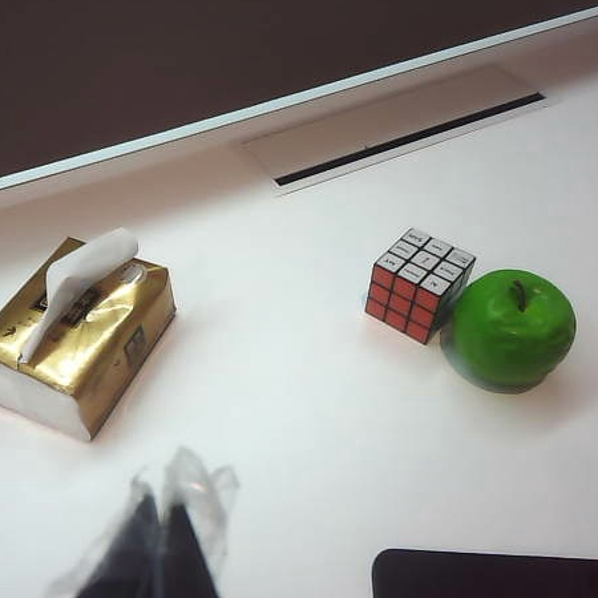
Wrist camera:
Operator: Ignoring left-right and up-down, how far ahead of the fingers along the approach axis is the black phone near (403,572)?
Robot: 16.7 cm.
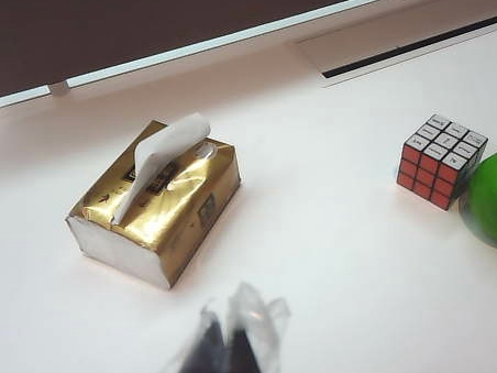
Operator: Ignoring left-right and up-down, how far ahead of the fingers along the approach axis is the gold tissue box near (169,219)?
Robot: 27.3 cm.
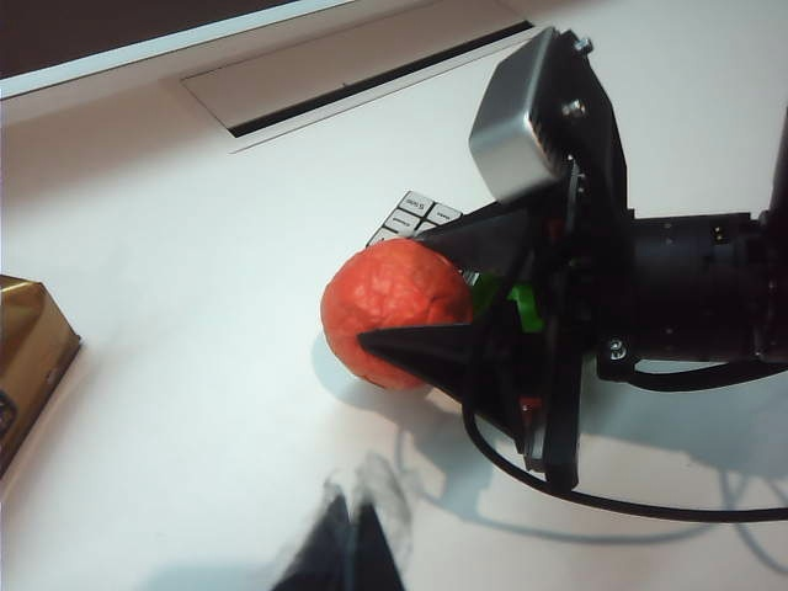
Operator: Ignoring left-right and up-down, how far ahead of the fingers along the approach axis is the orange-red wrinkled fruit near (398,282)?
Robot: 15.6 cm.
